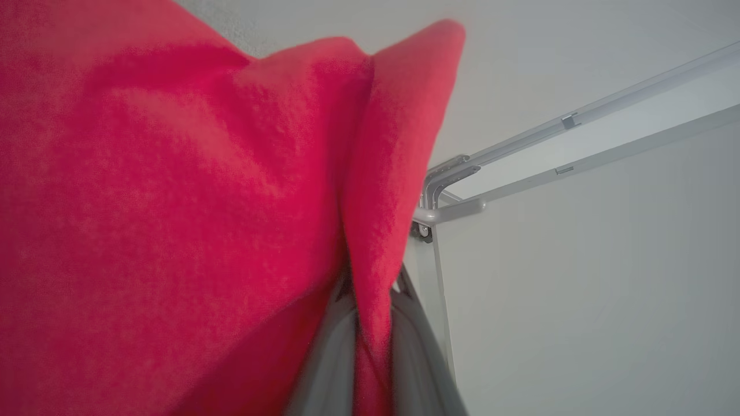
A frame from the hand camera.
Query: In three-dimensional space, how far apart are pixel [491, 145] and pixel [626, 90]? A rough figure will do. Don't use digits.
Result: eleven inches
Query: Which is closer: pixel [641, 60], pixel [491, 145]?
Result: pixel [641, 60]
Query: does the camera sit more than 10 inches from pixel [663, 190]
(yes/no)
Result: yes
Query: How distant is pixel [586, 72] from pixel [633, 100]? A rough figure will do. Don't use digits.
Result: six inches
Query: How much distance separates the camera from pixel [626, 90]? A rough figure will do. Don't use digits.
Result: twenty-three inches
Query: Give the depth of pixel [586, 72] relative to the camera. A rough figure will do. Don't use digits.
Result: twenty-two inches
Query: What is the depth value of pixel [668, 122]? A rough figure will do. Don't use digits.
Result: twenty-two inches
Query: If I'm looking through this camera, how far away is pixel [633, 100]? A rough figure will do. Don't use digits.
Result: twenty-four inches
